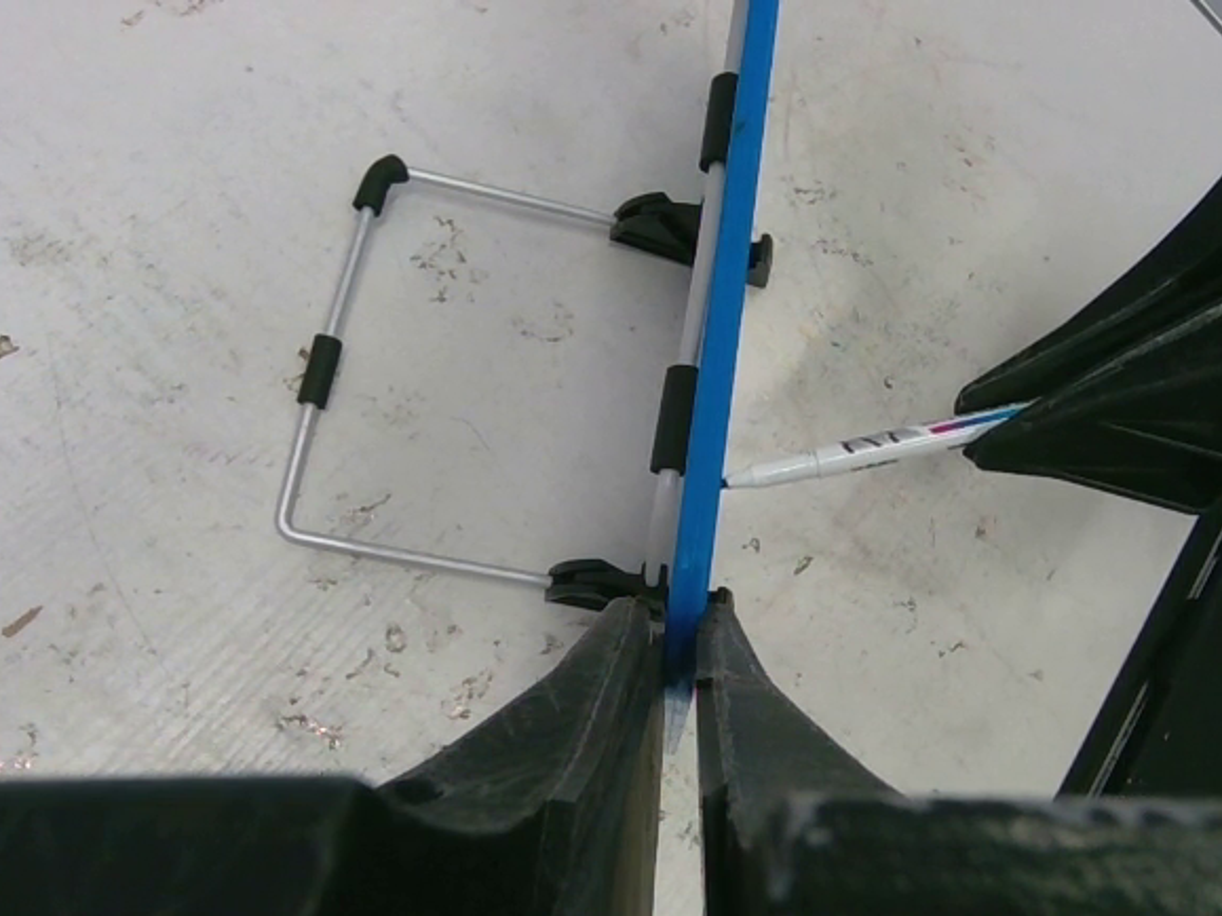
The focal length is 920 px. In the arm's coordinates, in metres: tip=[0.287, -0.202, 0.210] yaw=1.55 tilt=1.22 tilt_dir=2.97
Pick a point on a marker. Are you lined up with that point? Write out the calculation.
Marker: pixel (912, 442)
Where the gripper would land if it went straight down: (489, 717)
Error right in the image ≈ 0.108 m
Error up in the image ≈ 0.079 m
Image right, in the arm's axes = (cos(yaw), sin(yaw)) = (cos(1.55), sin(1.55)) = (0.021, 1.000)
Image up, in the arm's axes = (-sin(yaw), cos(yaw)) = (-1.000, 0.021)
Move = error right · image right + error up · image up = 0.108 · (0.021, 1.000) + 0.079 · (-1.000, 0.021) = (-0.077, 0.110) m
Target = tip + move = (0.287, -0.202) + (-0.077, 0.110) = (0.210, -0.092) m
Distance to move = √((-0.077)² + 0.110²) = 0.134 m
Lined up (within 0.02 m)? 0.134 ≥ 0.02, so no
